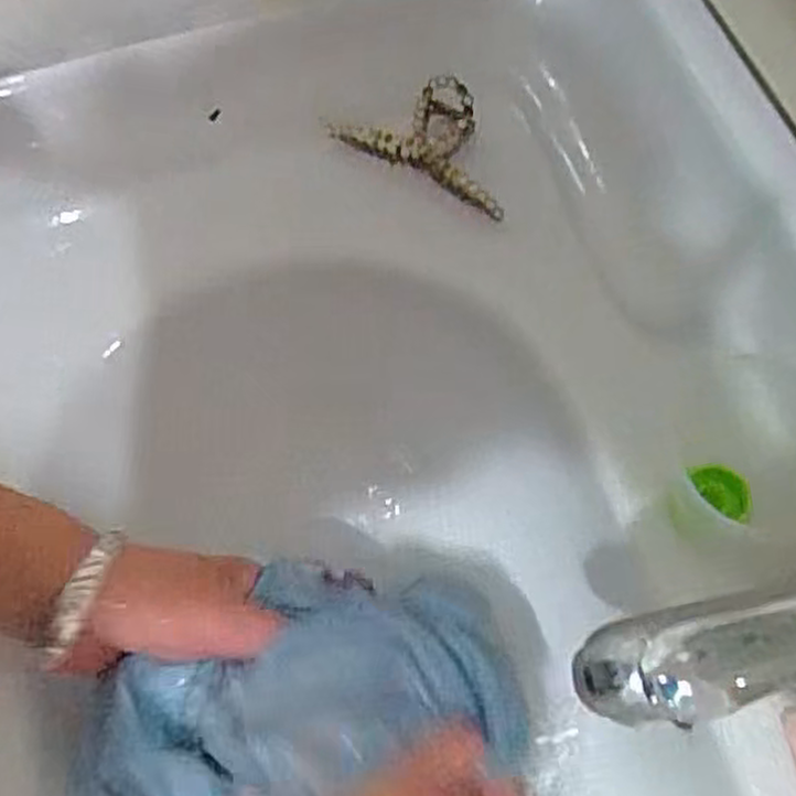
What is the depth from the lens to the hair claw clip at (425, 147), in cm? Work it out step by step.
Edges: (327, 125), (503, 216)
Actual size across the view ≈ 11.0 cm
Size in the image = √((503 - 327)² + (216 - 125)²) = 198 px
Focal length ≈ 840 px
Distance from the camera = focal length · actual size / size in the image = 840 · 11.0 / 198 = 46.7 cm
